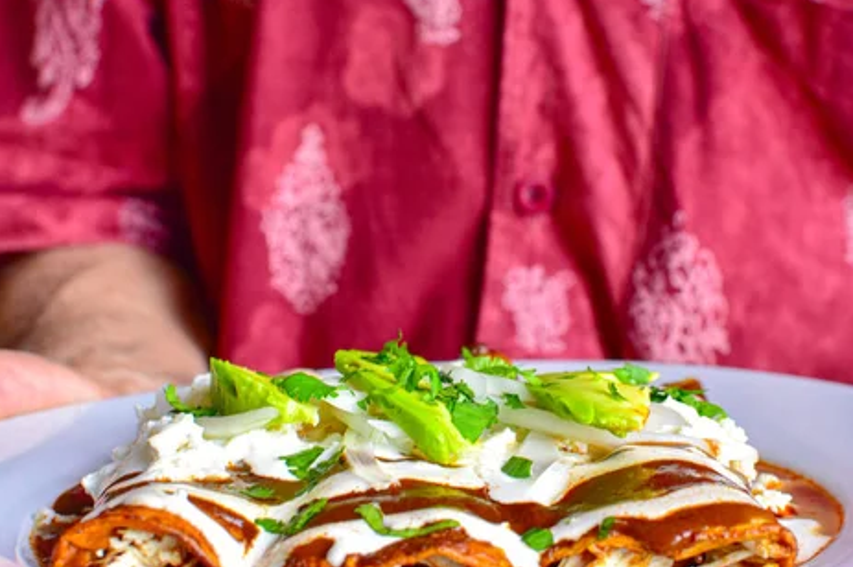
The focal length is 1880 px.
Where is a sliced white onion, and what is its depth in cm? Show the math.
Pixel: (557, 426)
Opposite edges: (500, 413), (621, 442)
Span in the image = √((621 - 500)² + (442 - 413)²) = 124 px
True span ≈ 3.4 cm
Distance from the camera = focal length × true span / span in the image = 1880 × 3.4 / 124 = 51.5 cm
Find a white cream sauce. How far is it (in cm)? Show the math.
Pixel: (393, 462)
Opposite edges: (83, 485), (785, 496)
Span in the image = √((785 - 83)² + (496 - 485)²) = 702 px
True span ≈ 18.7 cm
Distance from the camera = focal length × true span / span in the image = 1880 × 18.7 / 702 = 50.1 cm
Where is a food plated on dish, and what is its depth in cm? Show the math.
Pixel: (430, 501)
Opposite edges: (37, 518), (828, 496)
Span in the image = √((828 - 37)² + (518 - 496)²) = 791 px
True span ≈ 20.0 cm
Distance from the camera = focal length × true span / span in the image = 1880 × 20.0 / 791 = 47.5 cm
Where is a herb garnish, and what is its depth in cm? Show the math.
Pixel: (406, 532)
Opposite edges: (354, 510), (459, 525)
Span in the image = √((459 - 354)² + (525 - 510)²) = 106 px
True span ≈ 2.6 cm
Distance from the camera = focal length × true span / span in the image = 1880 × 2.6 / 106 = 46.1 cm
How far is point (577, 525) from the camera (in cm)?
46.5
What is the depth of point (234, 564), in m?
0.461
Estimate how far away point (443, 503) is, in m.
0.469
